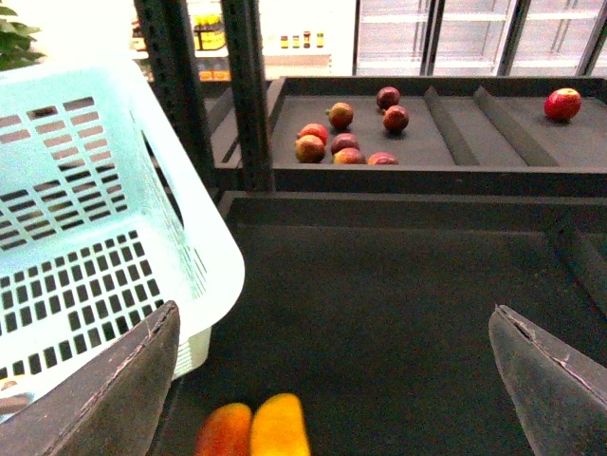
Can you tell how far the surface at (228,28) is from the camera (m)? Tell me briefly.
I'd estimate 0.478 m.
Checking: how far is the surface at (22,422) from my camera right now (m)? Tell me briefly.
The surface at (22,422) sits about 0.061 m away.
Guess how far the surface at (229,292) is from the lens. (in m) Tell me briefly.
Its depth is about 0.213 m.
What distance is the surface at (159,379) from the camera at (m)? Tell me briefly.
0.087 m from the camera.
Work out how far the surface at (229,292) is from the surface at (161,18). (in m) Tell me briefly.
Looks like 0.343 m.
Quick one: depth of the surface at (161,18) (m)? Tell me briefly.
Roughly 0.403 m from the viewpoint.
